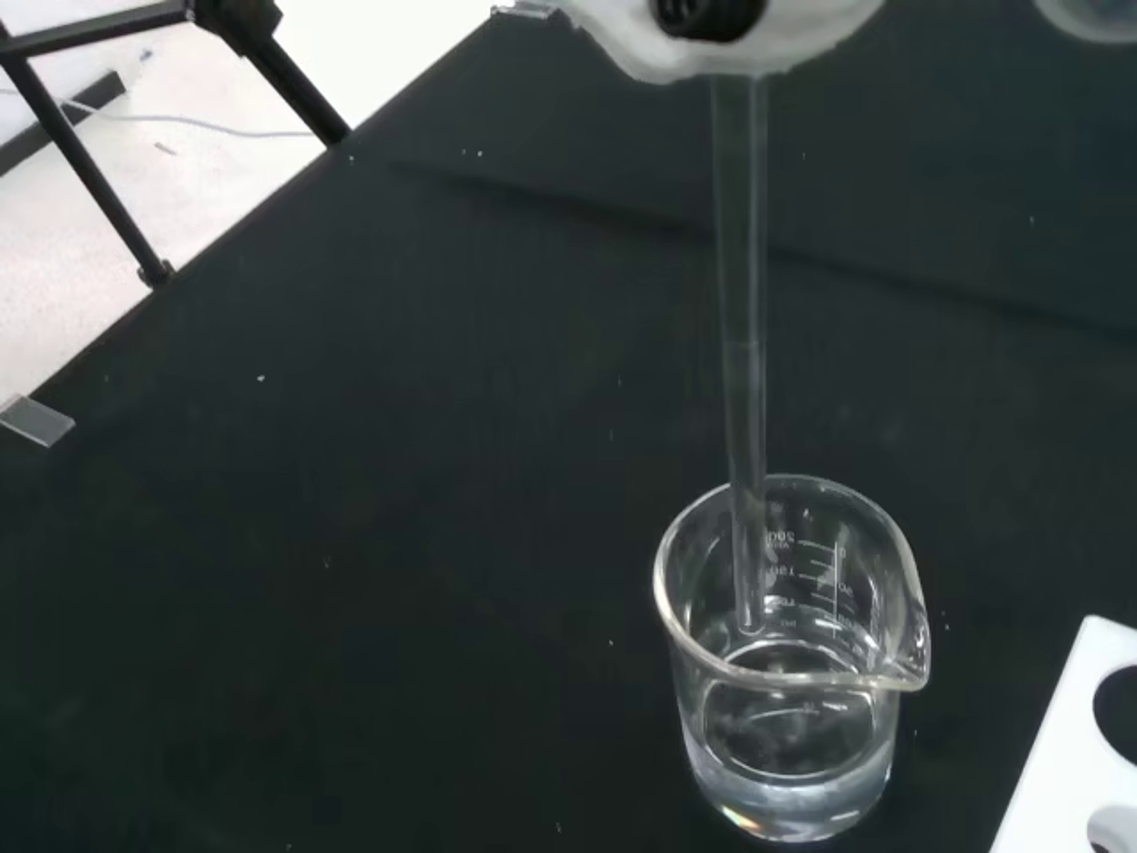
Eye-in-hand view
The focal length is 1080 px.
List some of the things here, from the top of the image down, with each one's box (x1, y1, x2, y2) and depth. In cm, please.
- clear glass beaker: [654, 474, 931, 842]; 27.9 cm
- white rack with holes: [991, 617, 1137, 853]; 24.4 cm

